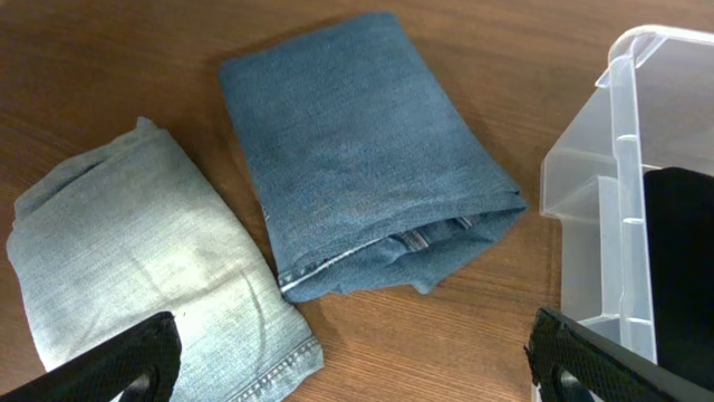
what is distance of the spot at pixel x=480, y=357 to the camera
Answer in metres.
0.287 m
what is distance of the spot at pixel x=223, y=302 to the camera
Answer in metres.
0.263 m
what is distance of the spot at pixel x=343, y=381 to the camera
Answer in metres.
0.281 m
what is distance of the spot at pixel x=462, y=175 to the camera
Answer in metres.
0.280 m
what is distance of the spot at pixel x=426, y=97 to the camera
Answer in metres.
0.312 m
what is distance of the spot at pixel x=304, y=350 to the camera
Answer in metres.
0.269 m
